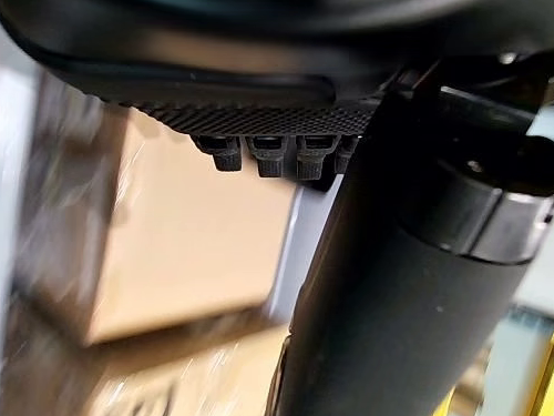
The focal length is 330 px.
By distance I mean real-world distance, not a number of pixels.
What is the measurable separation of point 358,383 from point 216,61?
0.234 feet

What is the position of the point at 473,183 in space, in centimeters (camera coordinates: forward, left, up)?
(5.1, -3.1, 0.4)

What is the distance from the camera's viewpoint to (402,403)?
0.07 metres

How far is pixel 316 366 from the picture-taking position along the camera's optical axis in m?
0.08

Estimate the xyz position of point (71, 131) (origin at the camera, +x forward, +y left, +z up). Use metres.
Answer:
(0.335, 0.197, 0.074)

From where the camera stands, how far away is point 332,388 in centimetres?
7.8

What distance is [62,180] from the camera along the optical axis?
0.34 metres

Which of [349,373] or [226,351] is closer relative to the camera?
[349,373]

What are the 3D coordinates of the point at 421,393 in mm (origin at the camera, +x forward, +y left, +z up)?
(73, -32, -41)

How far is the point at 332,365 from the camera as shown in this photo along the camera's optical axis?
0.08 meters

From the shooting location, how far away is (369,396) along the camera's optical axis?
0.248ft

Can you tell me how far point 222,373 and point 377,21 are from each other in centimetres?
41.9

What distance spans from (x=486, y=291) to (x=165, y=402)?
1.208 ft

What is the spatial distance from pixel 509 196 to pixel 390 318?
0.101 ft

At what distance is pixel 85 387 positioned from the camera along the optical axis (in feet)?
0.99

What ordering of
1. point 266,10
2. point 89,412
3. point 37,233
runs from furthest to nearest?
point 37,233 > point 89,412 > point 266,10

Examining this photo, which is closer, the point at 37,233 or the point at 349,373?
the point at 349,373

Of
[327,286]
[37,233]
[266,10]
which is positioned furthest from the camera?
[37,233]

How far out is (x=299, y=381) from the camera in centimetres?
8.5

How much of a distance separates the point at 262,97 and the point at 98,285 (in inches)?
11.94

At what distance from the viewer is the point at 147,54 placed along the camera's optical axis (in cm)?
5.5

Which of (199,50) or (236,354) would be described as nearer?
(199,50)
